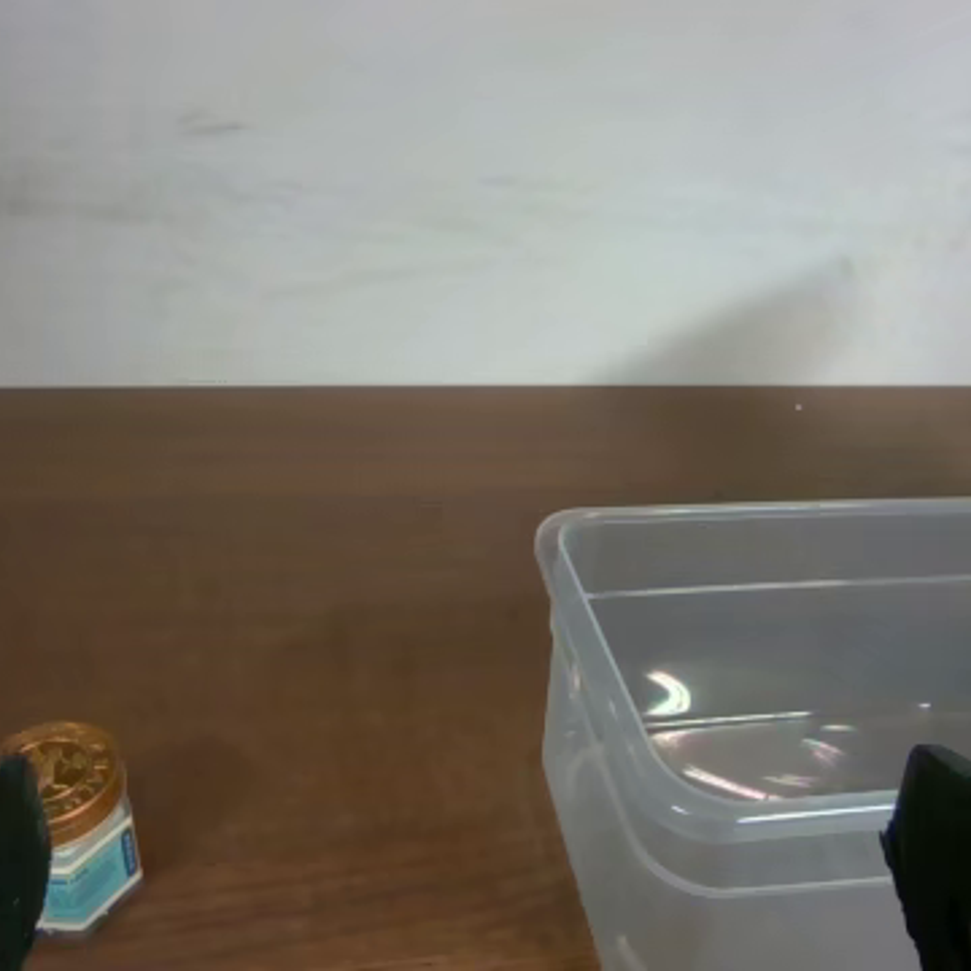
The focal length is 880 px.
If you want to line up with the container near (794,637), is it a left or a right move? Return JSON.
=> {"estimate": "right"}
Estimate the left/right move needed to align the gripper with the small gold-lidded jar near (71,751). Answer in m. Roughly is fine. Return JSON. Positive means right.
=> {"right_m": -0.12}
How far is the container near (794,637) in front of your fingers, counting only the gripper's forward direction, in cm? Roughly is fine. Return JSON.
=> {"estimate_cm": 20}
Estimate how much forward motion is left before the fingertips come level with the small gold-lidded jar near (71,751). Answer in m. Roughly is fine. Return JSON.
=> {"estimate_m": 0.12}
